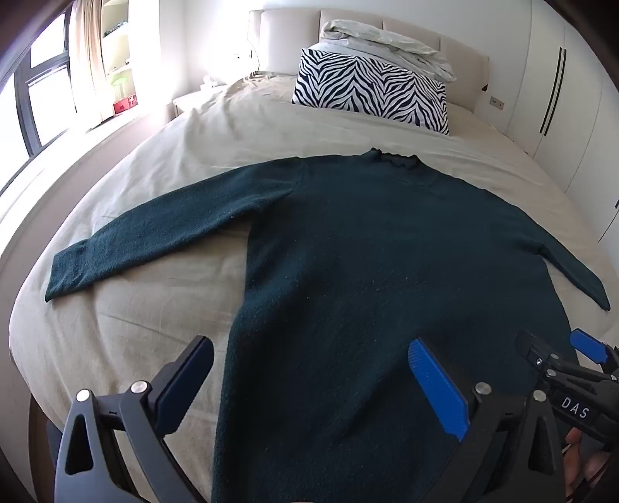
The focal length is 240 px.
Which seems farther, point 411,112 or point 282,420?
point 411,112

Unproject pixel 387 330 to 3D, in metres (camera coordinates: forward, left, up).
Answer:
(0.199, -0.070, -0.056)

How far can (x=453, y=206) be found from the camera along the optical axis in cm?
33.8

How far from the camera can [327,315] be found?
0.678ft

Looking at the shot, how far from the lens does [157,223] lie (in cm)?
25.6

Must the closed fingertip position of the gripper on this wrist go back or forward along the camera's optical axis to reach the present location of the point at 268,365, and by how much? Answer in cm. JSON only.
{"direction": "forward", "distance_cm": 4.2}

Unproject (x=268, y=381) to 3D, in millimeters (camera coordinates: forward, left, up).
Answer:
(165, 32, -87)

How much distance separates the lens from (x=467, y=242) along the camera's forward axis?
0.926 ft

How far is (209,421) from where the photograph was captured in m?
0.145

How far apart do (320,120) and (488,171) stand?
0.484m

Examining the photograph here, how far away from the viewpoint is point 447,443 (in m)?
0.129

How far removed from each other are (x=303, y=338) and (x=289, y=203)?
0.177 m

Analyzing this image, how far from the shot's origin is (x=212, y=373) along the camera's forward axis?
17.1 cm

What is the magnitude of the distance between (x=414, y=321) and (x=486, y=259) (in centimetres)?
17.1

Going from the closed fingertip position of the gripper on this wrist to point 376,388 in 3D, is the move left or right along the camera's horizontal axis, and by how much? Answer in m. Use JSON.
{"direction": "right", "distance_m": 0.052}

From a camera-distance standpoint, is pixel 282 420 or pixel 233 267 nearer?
pixel 282 420

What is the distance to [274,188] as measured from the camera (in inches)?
12.33

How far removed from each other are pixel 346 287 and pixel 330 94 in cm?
76.5

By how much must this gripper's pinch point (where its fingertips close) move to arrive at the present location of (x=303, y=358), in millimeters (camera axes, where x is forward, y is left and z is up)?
(49, 5, -37)

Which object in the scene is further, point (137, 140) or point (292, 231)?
point (137, 140)

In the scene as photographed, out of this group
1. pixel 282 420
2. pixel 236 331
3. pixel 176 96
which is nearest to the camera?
pixel 282 420

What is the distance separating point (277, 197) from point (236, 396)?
0.760ft

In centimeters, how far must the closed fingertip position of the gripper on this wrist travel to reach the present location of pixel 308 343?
6.4

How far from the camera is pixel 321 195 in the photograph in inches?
12.54

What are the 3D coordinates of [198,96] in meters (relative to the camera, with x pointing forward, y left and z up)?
(1.260, 0.818, 1.260)

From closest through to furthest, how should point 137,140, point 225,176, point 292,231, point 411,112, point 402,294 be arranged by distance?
point 402,294, point 292,231, point 225,176, point 411,112, point 137,140

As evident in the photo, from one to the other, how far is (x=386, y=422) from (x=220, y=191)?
32.8 cm
